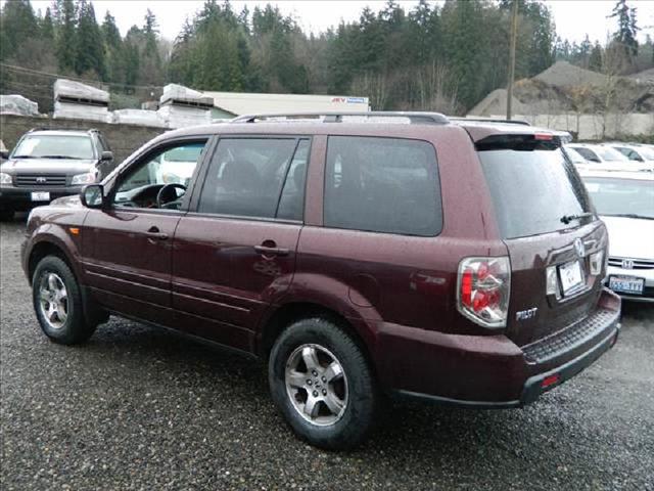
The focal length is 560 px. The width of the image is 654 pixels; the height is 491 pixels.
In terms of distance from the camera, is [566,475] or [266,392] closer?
[566,475]

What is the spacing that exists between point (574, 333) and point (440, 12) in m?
72.6

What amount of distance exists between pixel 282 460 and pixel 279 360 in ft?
1.75

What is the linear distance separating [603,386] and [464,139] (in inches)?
95.6

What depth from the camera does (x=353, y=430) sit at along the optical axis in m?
2.93

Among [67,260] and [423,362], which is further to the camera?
[67,260]

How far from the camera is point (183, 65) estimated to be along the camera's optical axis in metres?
68.2

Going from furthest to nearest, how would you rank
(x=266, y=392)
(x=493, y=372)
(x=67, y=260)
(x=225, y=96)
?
(x=225, y=96) > (x=67, y=260) > (x=266, y=392) > (x=493, y=372)

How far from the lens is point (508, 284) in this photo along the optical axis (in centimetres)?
251

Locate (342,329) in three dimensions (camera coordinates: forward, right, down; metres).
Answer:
(2.95, 0.08, 0.44)

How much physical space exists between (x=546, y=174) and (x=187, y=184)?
7.40 ft

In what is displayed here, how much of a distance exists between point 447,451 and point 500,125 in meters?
1.79

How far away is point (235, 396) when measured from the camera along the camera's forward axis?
3.74 meters

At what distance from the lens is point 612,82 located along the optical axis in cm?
3941

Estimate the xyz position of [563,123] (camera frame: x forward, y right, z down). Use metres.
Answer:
(43.41, 18.24, -9.42)

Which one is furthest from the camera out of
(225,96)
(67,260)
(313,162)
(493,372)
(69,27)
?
(69,27)

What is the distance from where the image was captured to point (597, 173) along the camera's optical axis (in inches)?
281

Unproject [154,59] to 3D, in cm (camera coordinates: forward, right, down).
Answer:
(7412, -2268, -2443)

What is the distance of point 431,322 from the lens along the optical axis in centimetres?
259

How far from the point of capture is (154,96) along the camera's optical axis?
162ft

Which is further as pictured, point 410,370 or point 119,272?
point 119,272

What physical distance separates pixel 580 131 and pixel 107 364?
45.9 meters

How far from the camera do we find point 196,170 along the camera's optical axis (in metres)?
3.71
